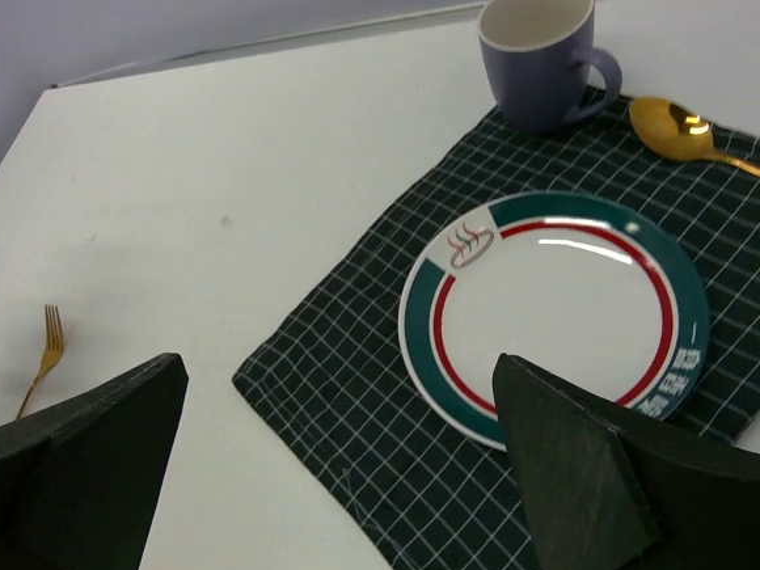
<question>How far does the plate located at (551, 307) sit from the gripper fingertips? Answer in a sentence.</question>
<answer>The distance from the fingertips to the plate located at (551, 307) is 26.7cm.</answer>
<question>Give the lateral move that would center the gripper on the spoon located at (675, 126). Answer in a sentence.</question>
<answer>I need to move sideways to line up with the spoon located at (675, 126), and the move is 25.3cm right.</answer>
<question>I need the approach-axis distance from the fingertips to the spoon located at (675, 126). Answer in a sentence.</question>
<answer>Along the gripper's pointing direction, the spoon located at (675, 126) lies ahead of the fingertips by 26.5cm.</answer>
